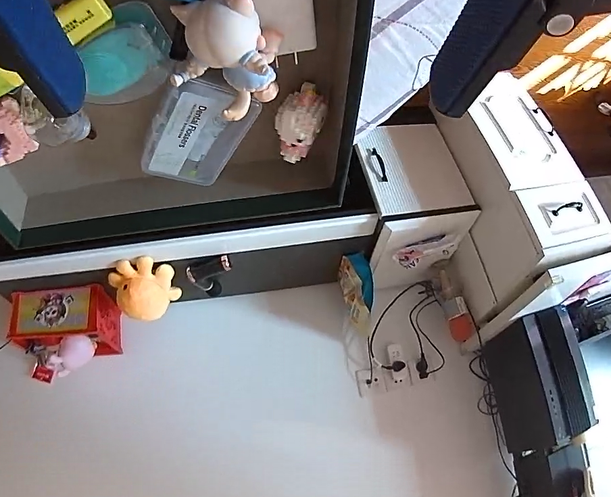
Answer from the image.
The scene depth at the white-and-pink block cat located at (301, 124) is 27.8 cm.
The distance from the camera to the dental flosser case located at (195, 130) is 25.6 cm.
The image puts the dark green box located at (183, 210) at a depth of 31.6 cm.
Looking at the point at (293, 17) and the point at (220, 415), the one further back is the point at (220, 415).
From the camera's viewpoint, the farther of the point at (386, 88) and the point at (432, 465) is the point at (432, 465).
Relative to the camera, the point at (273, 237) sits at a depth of 105.8 cm.
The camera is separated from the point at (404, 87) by 30.0 cm.
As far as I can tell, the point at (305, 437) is 114.1 cm from the camera.
